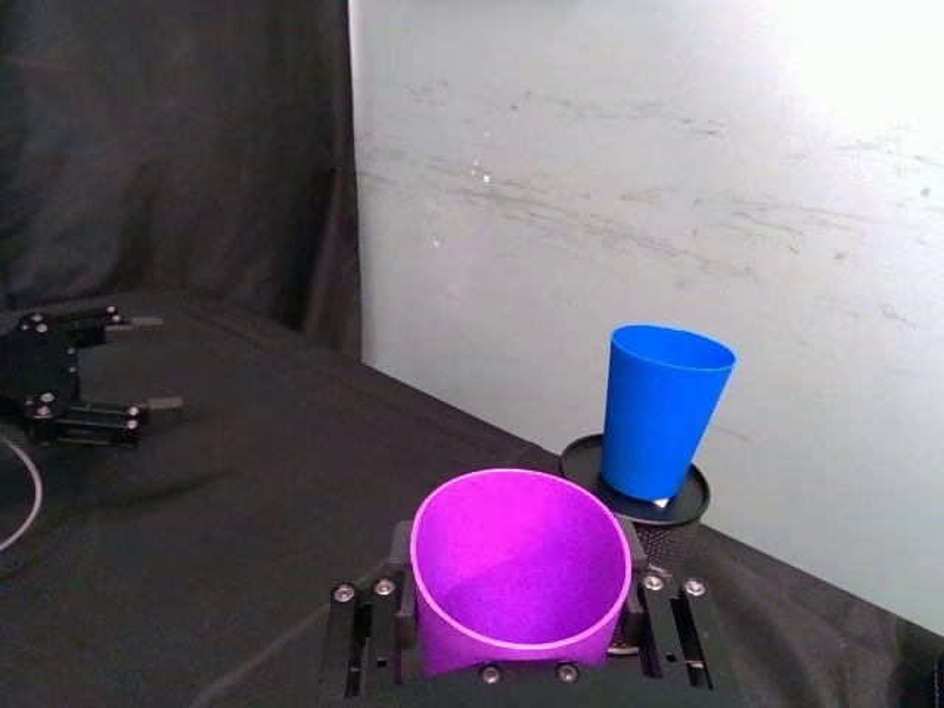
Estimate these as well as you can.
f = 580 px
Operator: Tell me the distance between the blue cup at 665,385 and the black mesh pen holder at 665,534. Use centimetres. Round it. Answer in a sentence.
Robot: Measured point to point, the blue cup at 665,385 and the black mesh pen holder at 665,534 are 8 cm apart.
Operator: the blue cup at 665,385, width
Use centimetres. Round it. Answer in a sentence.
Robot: The width across the blue cup at 665,385 works out to 5 cm.
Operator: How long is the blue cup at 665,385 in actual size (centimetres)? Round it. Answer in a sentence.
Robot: Measured end to end, the blue cup at 665,385 is approximately 10 cm.
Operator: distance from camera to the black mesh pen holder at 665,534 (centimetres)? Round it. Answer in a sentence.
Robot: The estimated depth of the black mesh pen holder at 665,534 from the camera is 30 cm.
